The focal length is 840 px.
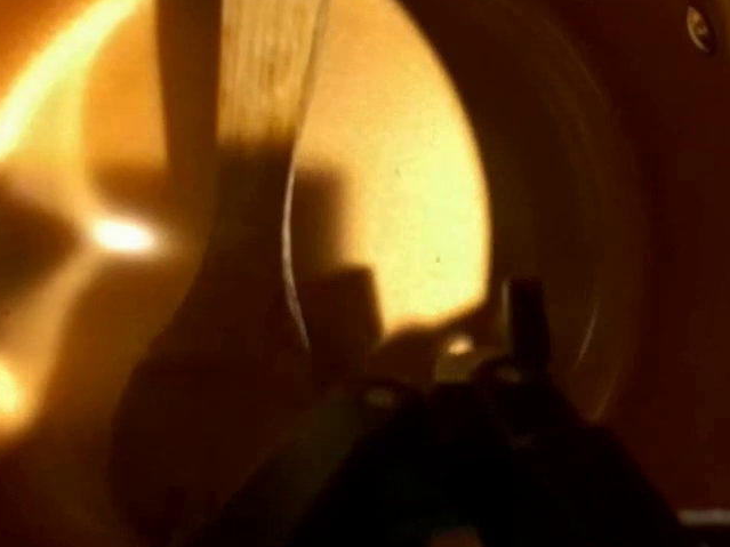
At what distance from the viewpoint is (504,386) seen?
0.122m

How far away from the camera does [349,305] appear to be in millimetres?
240

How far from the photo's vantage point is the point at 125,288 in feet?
0.789

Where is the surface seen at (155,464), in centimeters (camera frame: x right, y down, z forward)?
(-5.6, 5.2, 24.4)

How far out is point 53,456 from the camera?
0.793 ft

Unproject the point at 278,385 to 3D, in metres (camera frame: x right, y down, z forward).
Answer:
(-0.023, 0.031, 0.240)

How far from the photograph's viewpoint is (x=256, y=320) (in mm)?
238

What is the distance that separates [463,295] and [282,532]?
14.8 centimetres

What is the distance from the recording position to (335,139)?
23.6cm

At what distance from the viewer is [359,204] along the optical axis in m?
0.238

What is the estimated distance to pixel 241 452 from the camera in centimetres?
24.0

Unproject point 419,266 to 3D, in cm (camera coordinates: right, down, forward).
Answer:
(1.6, -0.2, 23.8)

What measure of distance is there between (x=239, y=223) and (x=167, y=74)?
4.5 centimetres

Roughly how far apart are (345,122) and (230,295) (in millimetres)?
57

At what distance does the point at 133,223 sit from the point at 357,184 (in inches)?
2.38

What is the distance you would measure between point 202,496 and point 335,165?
0.097 m

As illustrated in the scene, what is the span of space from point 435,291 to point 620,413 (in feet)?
0.205

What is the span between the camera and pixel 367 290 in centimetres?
24.0
